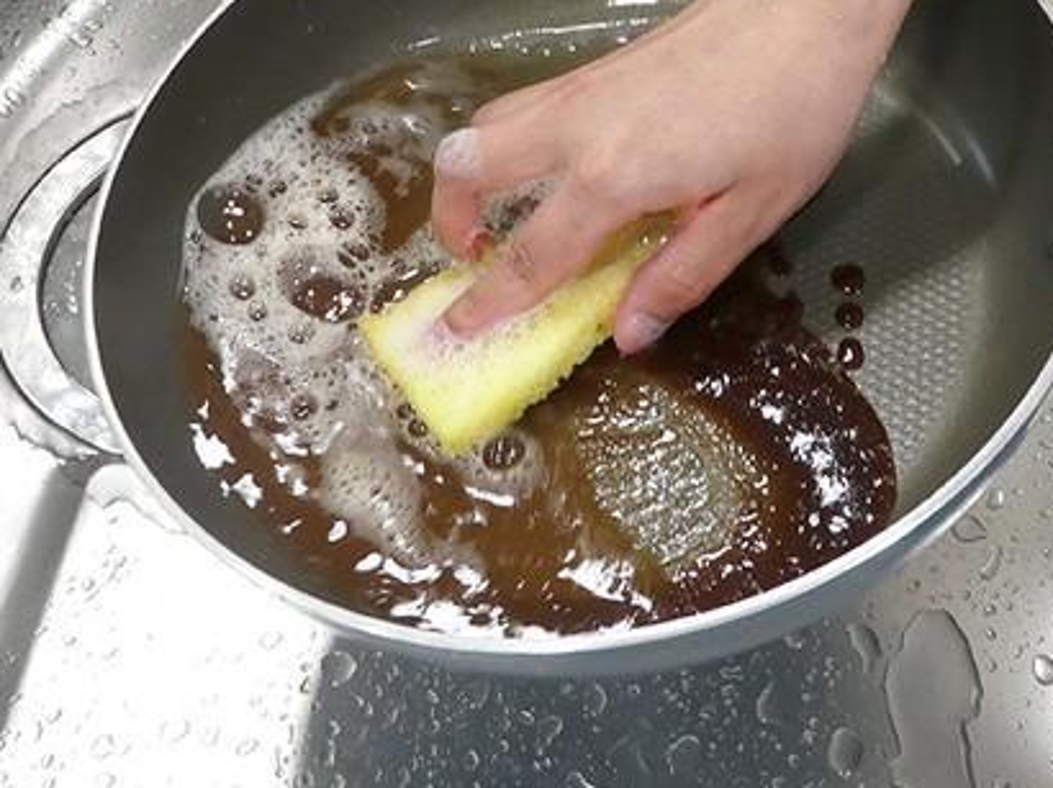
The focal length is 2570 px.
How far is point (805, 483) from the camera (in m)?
0.726
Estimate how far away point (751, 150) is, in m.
0.662
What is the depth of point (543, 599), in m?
0.701
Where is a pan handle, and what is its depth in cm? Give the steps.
Position in the image: (26, 293)
Edges: (47, 419), (57, 162)
Apparent span = sqrt((57 - 47)^2 + (419 - 162)^2) = 257 px
Real span: about 8.2 cm
Distance = focal length * real span / apparent span = 2570 * 8.2 / 257 = 82.0 cm
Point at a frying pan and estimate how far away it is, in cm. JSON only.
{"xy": [910, 188], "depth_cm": 79.6}
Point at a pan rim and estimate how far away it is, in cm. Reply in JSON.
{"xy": [707, 622], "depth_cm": 62.6}
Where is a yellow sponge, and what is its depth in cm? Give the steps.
Position in the image: (504, 350)
Edges: (399, 388), (661, 245)
Apparent span = sqrt((661 - 399)^2 + (388 - 245)^2) = 298 px
Real span: about 8.2 cm
Distance = focal length * real span / apparent span = 2570 * 8.2 / 298 = 70.7 cm
